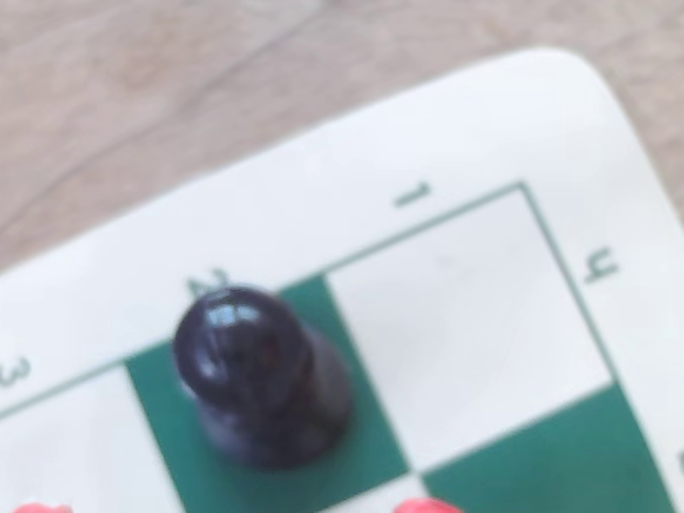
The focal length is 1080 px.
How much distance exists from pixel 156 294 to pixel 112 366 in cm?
1.4

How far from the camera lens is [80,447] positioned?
0.176 meters

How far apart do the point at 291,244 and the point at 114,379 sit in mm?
38

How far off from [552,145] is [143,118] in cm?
7.3

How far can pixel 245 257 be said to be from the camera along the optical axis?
0.601 ft

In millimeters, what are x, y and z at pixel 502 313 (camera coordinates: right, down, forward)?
(27, 9, 179)

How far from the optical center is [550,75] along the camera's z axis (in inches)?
7.45

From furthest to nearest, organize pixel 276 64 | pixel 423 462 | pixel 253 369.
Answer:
1. pixel 276 64
2. pixel 423 462
3. pixel 253 369

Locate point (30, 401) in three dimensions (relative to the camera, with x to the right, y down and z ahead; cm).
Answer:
(-5.3, 2.5, 17.8)

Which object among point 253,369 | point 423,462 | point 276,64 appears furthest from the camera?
point 276,64

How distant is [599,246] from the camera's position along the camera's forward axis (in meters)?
0.181

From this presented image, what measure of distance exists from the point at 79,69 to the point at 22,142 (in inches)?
0.69

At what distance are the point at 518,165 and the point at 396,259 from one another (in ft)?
0.090

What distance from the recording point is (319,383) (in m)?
0.158

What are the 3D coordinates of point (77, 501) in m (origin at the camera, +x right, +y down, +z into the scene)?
(-0.044, 0.041, 0.173)

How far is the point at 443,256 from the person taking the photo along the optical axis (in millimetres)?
182

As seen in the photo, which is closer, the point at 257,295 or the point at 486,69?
the point at 257,295

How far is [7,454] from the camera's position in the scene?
17.6 centimetres

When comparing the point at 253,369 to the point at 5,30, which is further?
the point at 5,30

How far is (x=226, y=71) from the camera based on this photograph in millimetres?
193

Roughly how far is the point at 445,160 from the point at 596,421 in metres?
0.052

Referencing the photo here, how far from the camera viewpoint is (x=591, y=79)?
0.189 metres

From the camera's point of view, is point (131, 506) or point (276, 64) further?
point (276, 64)
